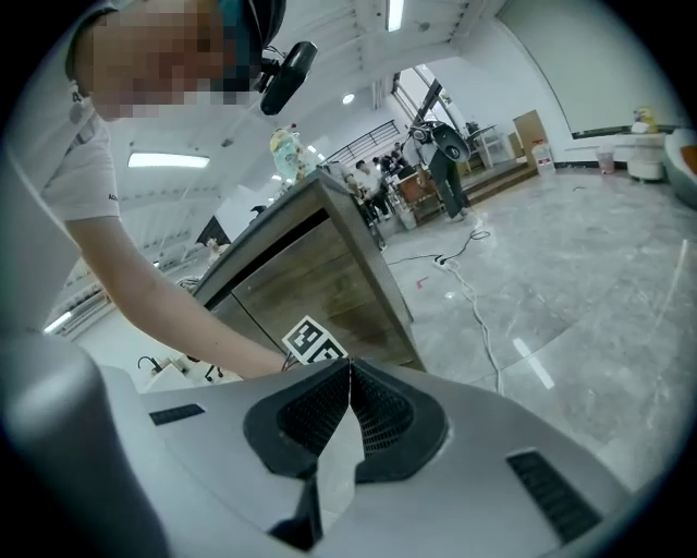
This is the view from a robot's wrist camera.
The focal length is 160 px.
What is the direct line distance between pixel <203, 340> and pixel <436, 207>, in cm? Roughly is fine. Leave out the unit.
299

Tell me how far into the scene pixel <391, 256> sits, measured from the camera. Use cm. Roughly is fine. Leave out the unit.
198

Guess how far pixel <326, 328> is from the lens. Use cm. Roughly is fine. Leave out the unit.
43

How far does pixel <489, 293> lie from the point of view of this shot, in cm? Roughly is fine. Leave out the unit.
71

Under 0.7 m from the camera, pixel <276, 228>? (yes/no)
Yes.

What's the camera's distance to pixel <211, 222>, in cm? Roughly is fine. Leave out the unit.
333

